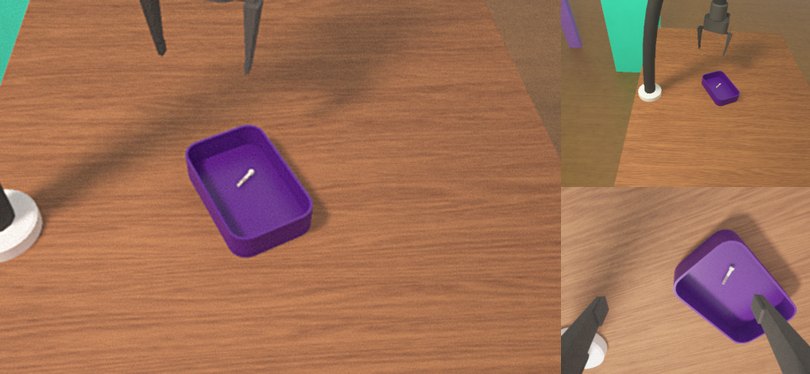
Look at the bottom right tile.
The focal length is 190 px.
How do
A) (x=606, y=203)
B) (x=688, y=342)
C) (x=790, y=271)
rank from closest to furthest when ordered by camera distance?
1. (x=606, y=203)
2. (x=790, y=271)
3. (x=688, y=342)

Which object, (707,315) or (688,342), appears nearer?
(707,315)

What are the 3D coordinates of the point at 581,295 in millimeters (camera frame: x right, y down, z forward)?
(-153, 23, 284)

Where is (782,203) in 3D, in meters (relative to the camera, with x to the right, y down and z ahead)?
(0.109, -0.087, 0.216)

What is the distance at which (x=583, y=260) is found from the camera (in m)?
0.252

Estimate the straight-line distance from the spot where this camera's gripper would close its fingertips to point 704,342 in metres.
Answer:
0.241

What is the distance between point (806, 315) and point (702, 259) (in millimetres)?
220

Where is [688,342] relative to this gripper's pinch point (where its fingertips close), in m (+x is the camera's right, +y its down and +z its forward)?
(0.009, 0.096, 0.216)

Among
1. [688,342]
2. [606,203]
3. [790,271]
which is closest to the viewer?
[606,203]

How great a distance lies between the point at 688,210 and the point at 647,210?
0.152ft

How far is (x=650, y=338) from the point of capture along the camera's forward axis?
338 millimetres

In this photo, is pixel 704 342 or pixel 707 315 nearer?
pixel 707 315

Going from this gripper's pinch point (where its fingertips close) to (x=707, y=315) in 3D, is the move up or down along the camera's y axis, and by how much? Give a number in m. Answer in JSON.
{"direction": "down", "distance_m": 0.035}

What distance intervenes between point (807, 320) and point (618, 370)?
36.4 cm

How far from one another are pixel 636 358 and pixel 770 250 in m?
0.303

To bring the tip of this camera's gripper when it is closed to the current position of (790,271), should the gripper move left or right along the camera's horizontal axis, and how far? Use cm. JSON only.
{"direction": "right", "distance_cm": 14.9}

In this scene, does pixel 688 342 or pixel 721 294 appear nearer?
pixel 721 294

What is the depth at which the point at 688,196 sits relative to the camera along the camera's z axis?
0.691 ft

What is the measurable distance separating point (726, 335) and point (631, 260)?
6.79 inches

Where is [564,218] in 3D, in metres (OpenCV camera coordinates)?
(-0.139, -0.071, 0.221)

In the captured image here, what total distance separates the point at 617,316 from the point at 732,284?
0.185 meters

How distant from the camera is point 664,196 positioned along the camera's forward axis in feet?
0.689

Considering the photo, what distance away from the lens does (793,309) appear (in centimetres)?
26.1

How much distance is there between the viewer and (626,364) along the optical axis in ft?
1.242

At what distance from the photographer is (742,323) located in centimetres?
31.7

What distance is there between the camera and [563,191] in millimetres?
206

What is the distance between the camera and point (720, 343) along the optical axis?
34.8 centimetres
